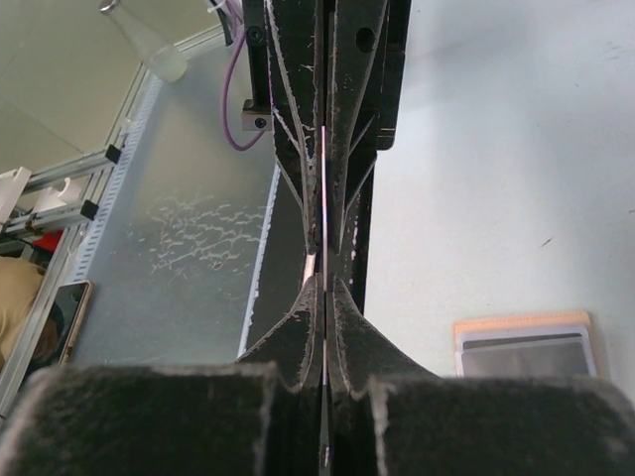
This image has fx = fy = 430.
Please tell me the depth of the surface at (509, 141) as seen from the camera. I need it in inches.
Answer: 16.8in
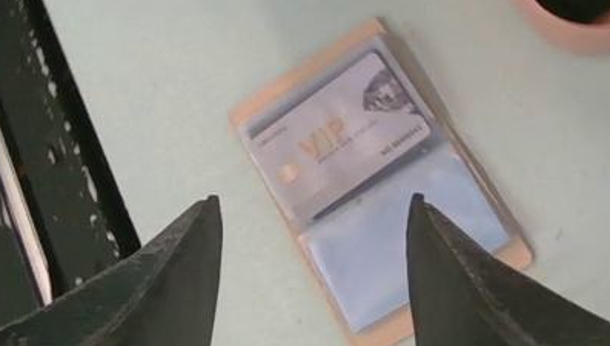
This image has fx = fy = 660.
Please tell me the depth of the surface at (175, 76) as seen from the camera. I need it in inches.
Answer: 16.3in
